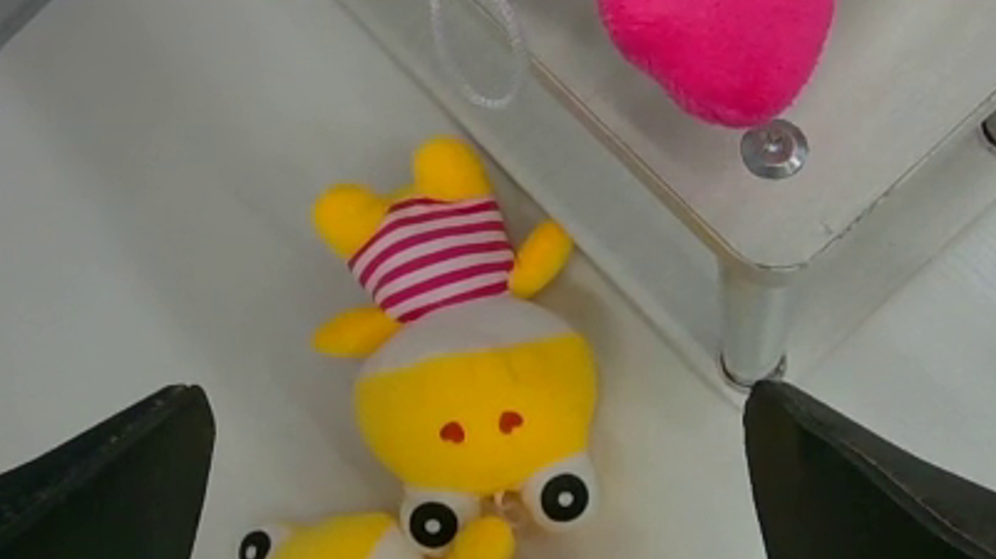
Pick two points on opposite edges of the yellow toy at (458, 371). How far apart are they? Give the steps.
Actual size ~ 18.1 cm
Endpoints: (415, 155), (484, 498)
Size in pixels = sqrt((484 - 415)**2 + (498 - 155)**2) = 350 px
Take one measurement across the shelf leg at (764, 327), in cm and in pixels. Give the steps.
Actual size ~ 2.1 cm
Endpoints: (724, 327), (788, 327)
Size in pixels = 788 - 724 = 64 px
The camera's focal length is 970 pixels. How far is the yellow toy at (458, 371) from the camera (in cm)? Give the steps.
Distance from the camera = focal length * actual size / size in pixels = 970 * 18.1 / 350 = 50.2 cm
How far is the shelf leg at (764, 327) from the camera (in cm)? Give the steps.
Distance from the camera = focal length * actual size / size in pixels = 970 * 2.1 / 64 = 31.8 cm
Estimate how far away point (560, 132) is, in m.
0.50
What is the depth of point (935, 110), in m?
0.17
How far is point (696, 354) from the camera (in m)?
0.45
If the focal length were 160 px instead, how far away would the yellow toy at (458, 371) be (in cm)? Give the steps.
Distance from the camera = focal length * actual size / size in pixels = 160 * 18.1 / 350 = 8.3 cm
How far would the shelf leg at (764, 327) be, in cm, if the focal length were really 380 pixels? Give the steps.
Distance from the camera = focal length * actual size / size in pixels = 380 * 2.1 / 64 = 12.5 cm
